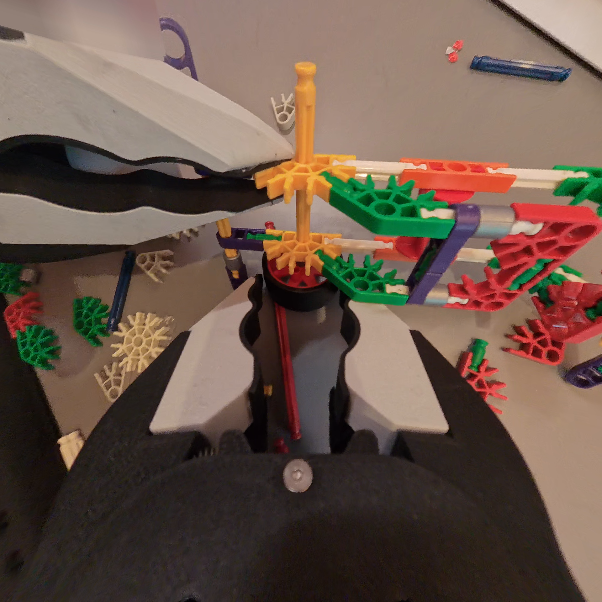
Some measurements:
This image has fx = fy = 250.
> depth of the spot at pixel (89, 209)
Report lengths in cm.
8.3
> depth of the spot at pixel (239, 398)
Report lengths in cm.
6.8
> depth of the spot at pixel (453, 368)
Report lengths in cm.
7.7
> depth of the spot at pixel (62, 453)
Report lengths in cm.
15.5
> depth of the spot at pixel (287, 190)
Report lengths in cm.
8.5
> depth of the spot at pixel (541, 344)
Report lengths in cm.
13.3
